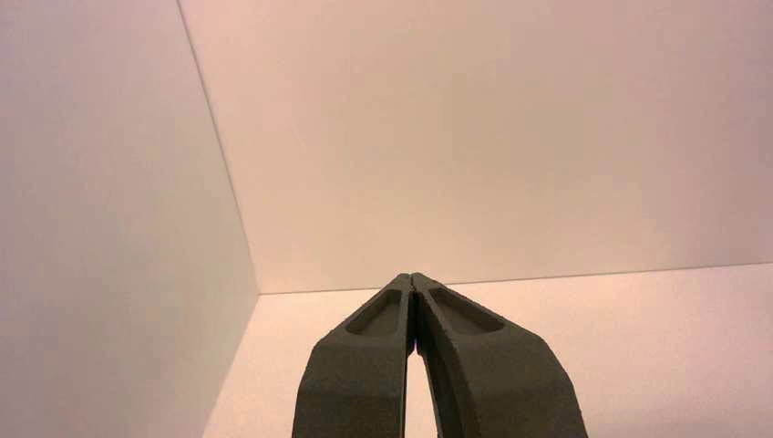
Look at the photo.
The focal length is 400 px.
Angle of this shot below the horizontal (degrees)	31
